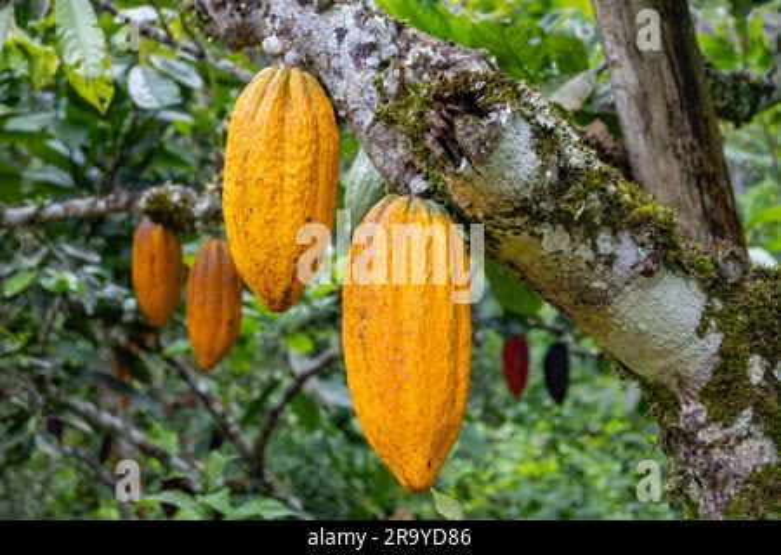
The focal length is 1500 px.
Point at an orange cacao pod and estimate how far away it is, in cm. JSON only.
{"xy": [408, 339], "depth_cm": 102.5}
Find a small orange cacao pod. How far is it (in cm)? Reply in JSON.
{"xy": [278, 179], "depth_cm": 107.6}
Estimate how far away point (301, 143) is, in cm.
108.6
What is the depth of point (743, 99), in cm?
153.6
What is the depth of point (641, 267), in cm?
108.6
